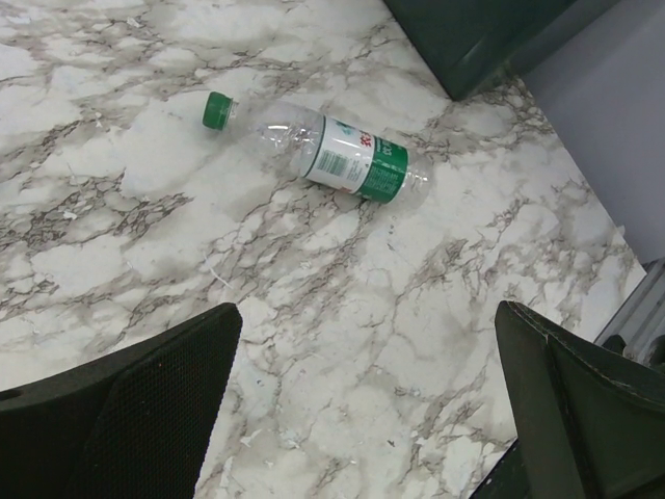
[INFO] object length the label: 89 mm
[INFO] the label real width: 60 mm
